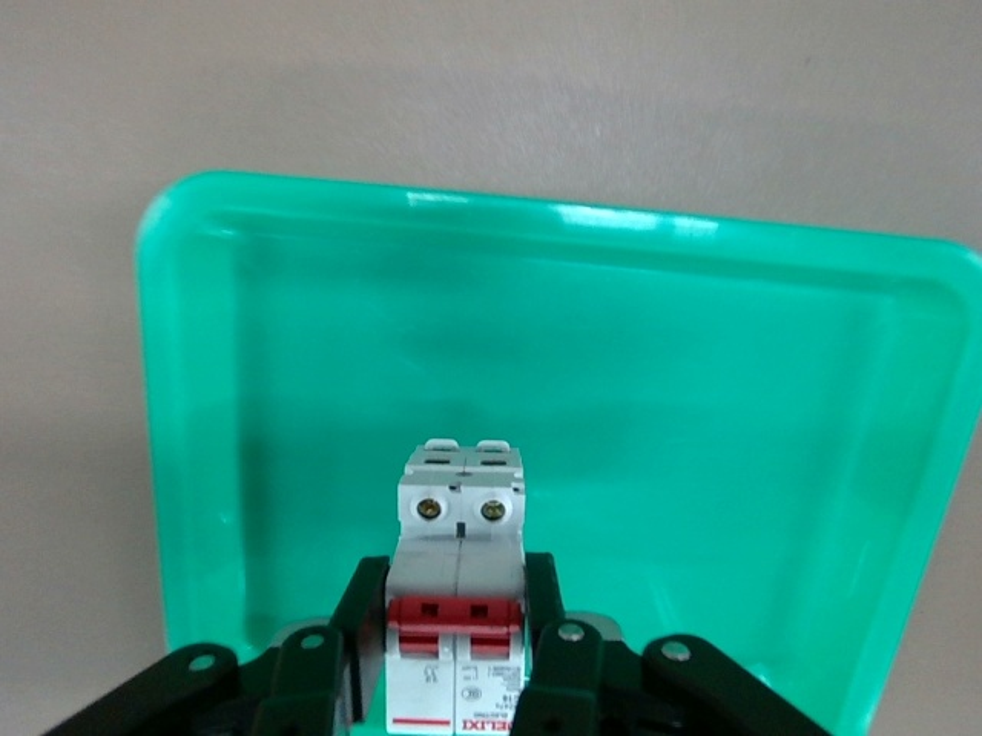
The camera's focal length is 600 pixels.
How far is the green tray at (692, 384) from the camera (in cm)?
24.0
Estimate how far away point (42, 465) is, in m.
0.28
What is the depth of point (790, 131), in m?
0.23
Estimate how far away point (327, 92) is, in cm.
22.8
